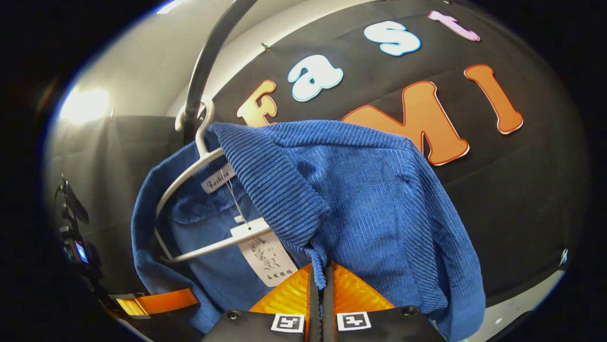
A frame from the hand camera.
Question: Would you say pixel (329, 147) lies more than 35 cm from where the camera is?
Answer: Nope

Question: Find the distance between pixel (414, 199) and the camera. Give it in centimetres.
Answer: 12.3 cm

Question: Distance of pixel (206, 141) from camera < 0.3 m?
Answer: Yep

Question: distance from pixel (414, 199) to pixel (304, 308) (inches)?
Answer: 4.6 in

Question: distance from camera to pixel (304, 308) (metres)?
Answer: 0.070 m

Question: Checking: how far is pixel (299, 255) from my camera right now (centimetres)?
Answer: 13.4 cm

